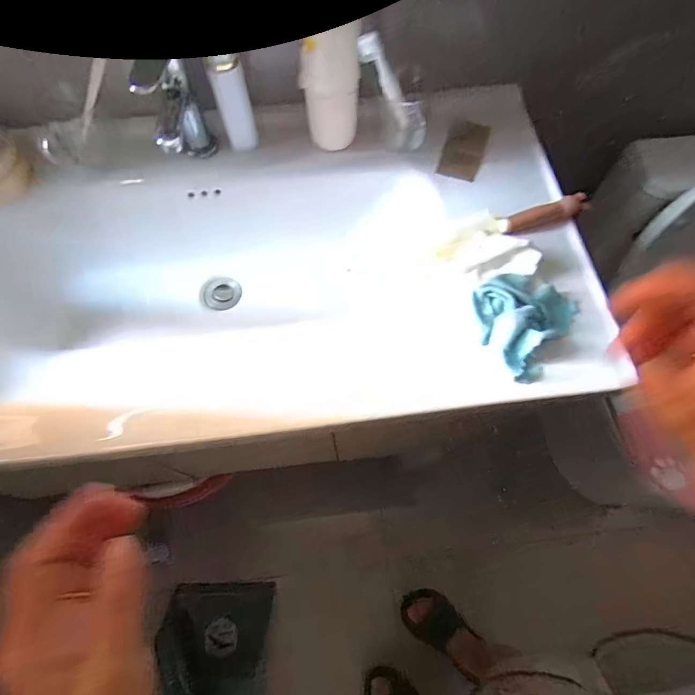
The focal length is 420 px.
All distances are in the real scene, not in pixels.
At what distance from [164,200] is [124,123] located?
0.445 feet

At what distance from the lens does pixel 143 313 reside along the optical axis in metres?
0.65

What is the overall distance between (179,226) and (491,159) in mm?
470

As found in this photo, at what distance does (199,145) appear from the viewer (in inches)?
24.03

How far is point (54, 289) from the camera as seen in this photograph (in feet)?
1.99

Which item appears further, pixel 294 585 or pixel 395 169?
pixel 294 585

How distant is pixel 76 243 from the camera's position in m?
0.61

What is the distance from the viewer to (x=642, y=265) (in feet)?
2.66

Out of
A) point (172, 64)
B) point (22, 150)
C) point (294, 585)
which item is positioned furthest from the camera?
point (294, 585)

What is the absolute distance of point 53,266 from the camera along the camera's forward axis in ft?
1.96

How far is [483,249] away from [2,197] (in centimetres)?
64.4

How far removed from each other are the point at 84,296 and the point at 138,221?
5.28 inches

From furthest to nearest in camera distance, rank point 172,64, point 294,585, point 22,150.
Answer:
point 294,585 → point 22,150 → point 172,64

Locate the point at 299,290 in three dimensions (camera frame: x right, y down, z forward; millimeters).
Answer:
(-78, -92, 690)

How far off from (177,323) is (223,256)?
12.9cm

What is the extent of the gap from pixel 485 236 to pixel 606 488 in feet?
1.28

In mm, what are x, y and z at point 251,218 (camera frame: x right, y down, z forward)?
(-148, -199, 655)

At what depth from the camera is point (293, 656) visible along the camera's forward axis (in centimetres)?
71.5

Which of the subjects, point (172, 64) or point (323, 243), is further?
point (323, 243)

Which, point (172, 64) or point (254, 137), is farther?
point (254, 137)

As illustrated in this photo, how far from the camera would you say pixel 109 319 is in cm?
63.9

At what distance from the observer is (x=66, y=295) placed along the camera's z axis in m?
0.61

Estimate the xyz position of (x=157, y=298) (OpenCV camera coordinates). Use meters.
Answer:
(-0.293, -0.076, 0.654)
